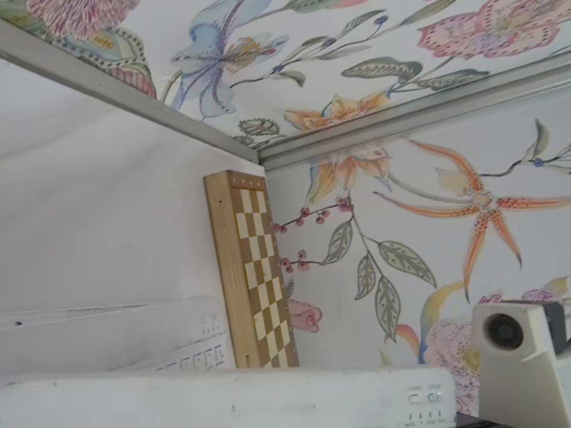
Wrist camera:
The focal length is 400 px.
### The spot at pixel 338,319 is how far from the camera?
Somewhere near 68.8cm.

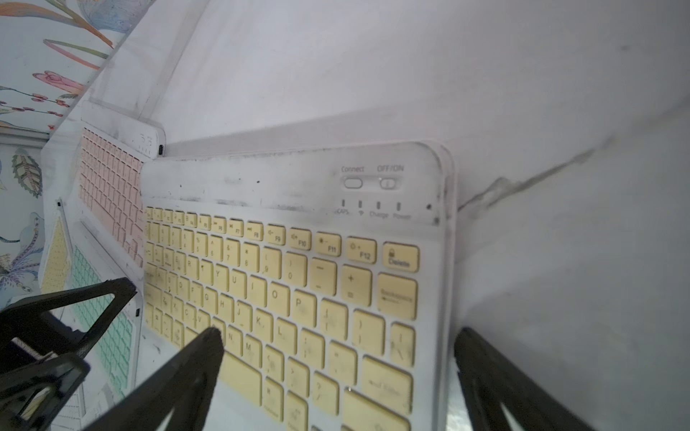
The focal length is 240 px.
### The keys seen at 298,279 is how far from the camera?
Somewhere near 11.8cm.

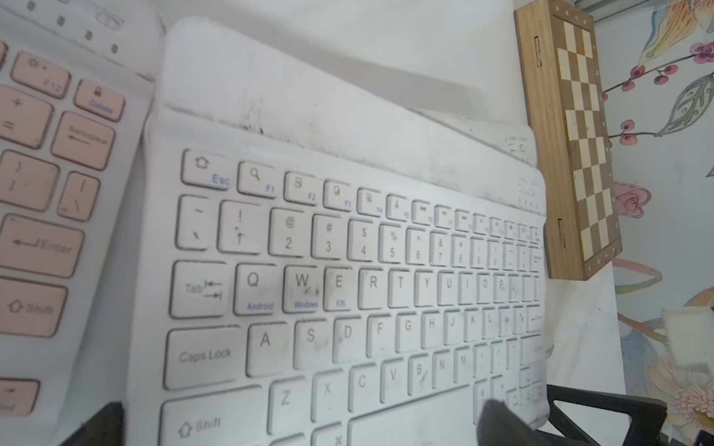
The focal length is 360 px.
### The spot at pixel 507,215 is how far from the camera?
Somewhere near 22.5cm.

